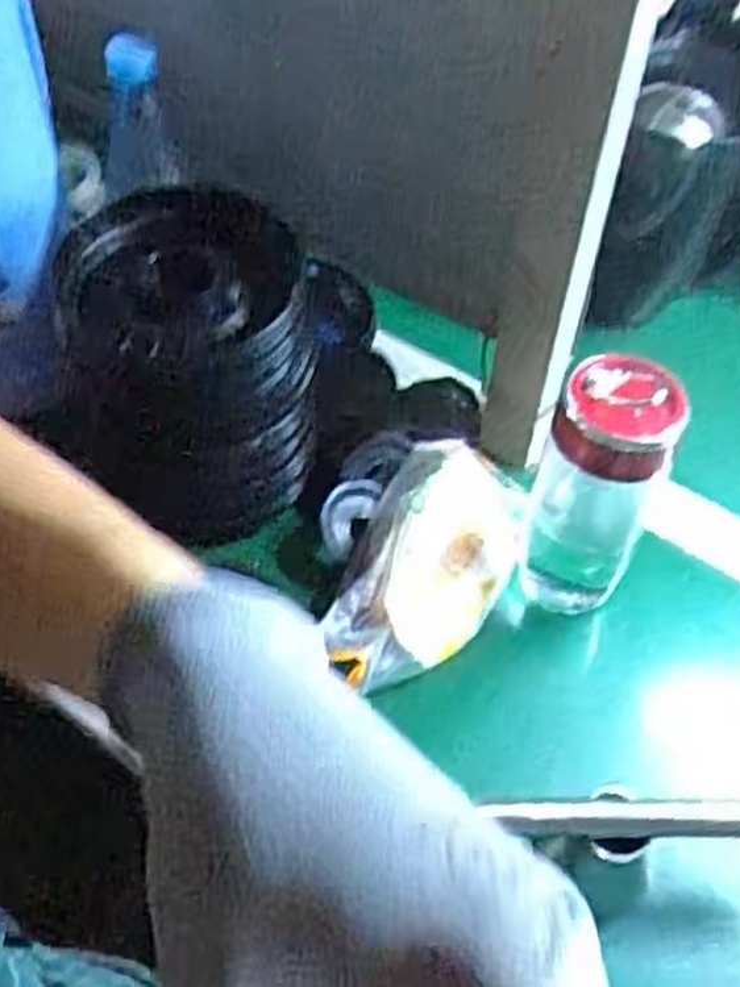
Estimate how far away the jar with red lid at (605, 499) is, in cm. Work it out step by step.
Endpoints: (641, 357), (552, 612)
Actual size ≈ 16.0 cm
Size in pixels = √((641 − 552)² + (612 − 357)²) = 270 px
Focal length ≈ 1030 px
Distance from the camera = focal length × actual size ÷ size in pixels = 1030 × 16.0 ÷ 270 = 61.0 cm
